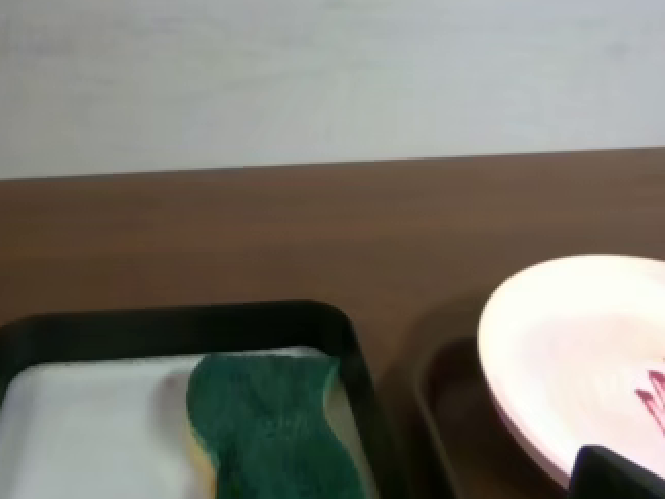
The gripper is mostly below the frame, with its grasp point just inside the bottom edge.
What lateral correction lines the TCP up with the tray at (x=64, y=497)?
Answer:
left by 7.8 centimetres
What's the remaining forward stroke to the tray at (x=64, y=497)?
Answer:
roughly 14.3 centimetres
